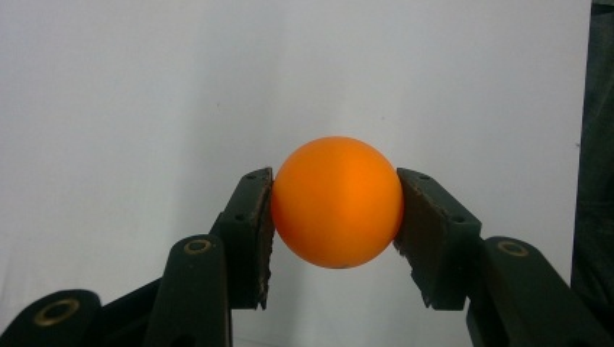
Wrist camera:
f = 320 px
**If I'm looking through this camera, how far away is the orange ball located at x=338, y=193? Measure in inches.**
2.9 inches

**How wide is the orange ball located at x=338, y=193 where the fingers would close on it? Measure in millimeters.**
34 millimeters

